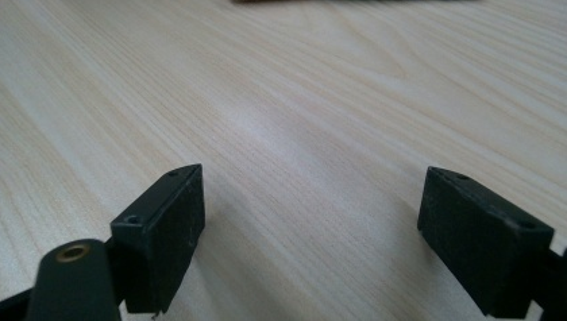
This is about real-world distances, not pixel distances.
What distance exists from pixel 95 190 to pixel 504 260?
12.7cm

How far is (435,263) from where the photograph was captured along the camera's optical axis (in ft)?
0.322

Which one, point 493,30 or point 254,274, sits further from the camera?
point 493,30

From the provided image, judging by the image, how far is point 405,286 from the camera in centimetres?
9.5

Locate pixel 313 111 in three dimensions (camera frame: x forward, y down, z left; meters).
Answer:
(0.129, -0.022, -0.013)

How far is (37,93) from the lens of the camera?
134 mm

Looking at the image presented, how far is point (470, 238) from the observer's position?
0.224 ft

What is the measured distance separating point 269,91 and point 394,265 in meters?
0.088

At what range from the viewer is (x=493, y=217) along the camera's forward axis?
6.2cm

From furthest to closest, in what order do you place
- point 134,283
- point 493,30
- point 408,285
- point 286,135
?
point 493,30 → point 286,135 → point 408,285 → point 134,283

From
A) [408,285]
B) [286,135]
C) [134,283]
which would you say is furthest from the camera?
[286,135]

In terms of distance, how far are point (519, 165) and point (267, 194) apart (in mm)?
101

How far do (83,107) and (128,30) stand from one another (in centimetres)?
5.2

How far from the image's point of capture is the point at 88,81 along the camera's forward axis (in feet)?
0.450

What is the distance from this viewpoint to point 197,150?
119mm

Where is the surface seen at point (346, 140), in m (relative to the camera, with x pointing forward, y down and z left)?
(0.122, -0.008, -0.026)

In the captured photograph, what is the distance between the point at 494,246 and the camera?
6.1 cm

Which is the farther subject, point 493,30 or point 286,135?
point 493,30

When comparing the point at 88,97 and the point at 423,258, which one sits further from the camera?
the point at 88,97

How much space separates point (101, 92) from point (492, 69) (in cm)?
18.6

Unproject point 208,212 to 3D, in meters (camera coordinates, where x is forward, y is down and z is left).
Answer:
(0.107, 0.019, 0.027)

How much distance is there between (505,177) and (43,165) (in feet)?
0.599

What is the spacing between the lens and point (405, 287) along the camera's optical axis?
0.310 feet
